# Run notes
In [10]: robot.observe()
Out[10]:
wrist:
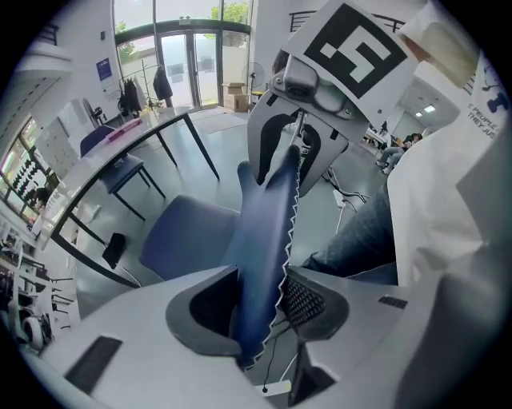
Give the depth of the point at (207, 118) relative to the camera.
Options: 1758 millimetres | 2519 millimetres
2519 millimetres

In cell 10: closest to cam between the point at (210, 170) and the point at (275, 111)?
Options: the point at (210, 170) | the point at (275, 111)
the point at (275, 111)

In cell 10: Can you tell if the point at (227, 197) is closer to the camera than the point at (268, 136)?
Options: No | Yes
No

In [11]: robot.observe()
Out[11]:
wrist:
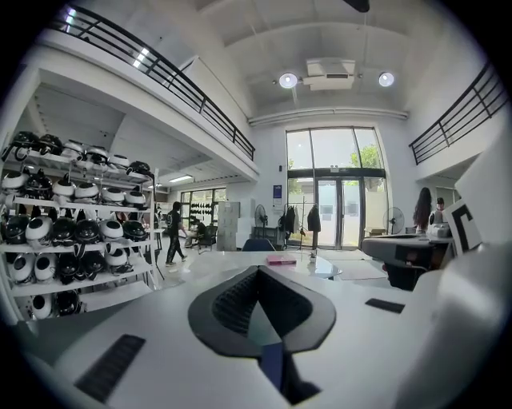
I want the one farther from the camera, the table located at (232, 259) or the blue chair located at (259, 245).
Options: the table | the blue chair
the blue chair

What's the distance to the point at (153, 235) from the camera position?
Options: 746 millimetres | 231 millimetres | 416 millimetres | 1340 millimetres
1340 millimetres

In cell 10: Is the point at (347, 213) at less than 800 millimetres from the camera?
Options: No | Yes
No

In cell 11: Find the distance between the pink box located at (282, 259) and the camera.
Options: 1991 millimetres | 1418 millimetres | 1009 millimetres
1009 millimetres

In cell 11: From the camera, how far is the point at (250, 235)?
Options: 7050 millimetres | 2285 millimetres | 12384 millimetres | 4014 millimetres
4014 millimetres

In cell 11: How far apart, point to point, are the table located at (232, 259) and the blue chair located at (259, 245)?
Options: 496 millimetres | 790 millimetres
496 millimetres

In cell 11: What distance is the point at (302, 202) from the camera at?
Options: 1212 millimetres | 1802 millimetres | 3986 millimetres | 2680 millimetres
3986 millimetres

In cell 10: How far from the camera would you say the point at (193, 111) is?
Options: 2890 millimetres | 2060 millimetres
2890 millimetres

